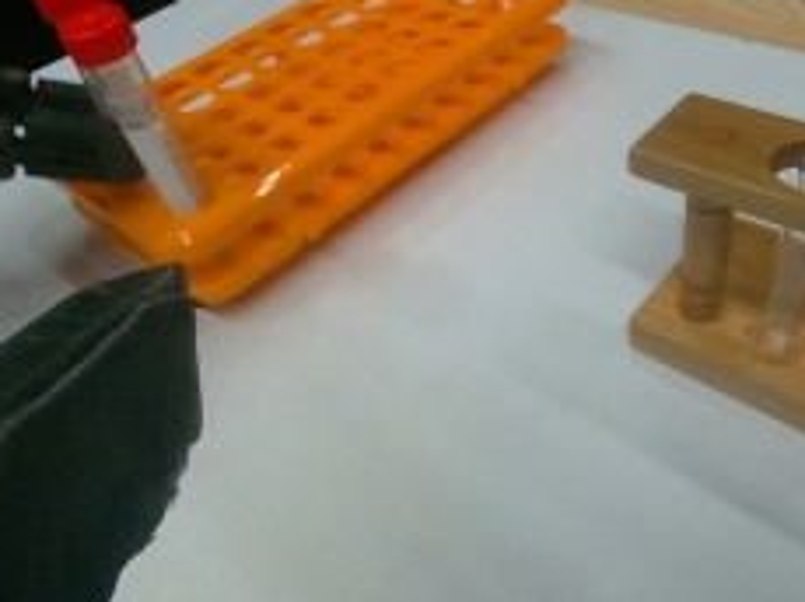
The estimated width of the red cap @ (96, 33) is 0.021 meters.
